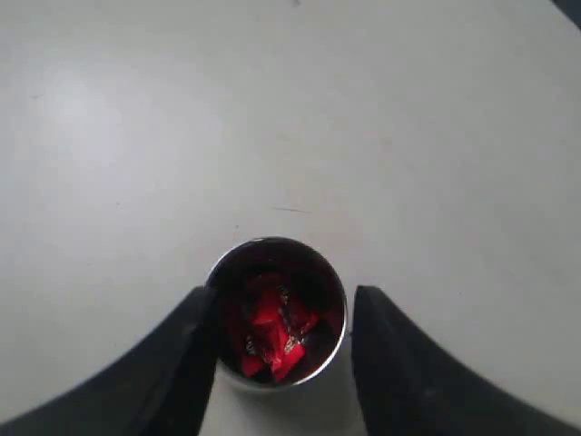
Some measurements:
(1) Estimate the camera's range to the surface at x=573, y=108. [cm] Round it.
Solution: 33
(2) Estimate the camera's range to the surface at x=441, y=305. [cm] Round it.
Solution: 28
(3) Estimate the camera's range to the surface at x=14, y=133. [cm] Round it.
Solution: 30
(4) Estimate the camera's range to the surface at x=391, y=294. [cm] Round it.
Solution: 28
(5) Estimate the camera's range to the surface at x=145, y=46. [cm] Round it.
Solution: 33
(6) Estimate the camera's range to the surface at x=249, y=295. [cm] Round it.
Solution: 24
